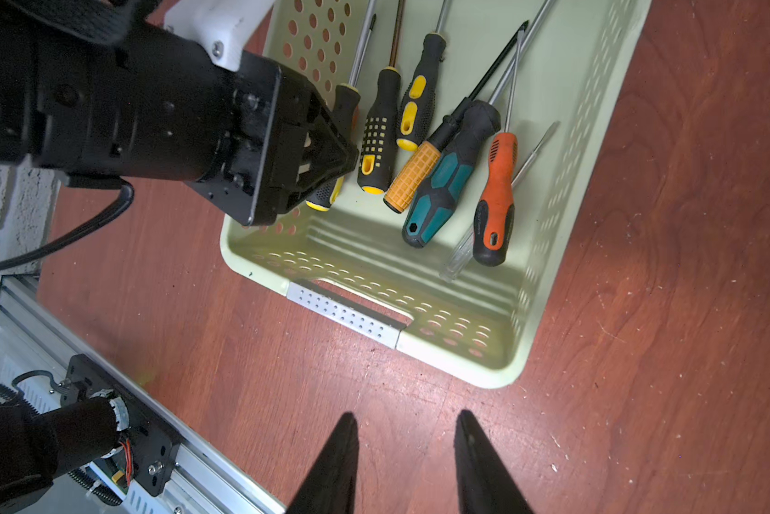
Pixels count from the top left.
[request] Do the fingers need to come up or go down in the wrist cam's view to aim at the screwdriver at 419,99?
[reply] up
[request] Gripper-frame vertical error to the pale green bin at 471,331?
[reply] 47 millimeters down
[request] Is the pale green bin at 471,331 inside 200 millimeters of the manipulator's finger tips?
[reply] yes
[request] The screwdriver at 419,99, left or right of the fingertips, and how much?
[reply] 11 millimeters right
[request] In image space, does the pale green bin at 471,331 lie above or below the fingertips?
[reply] above
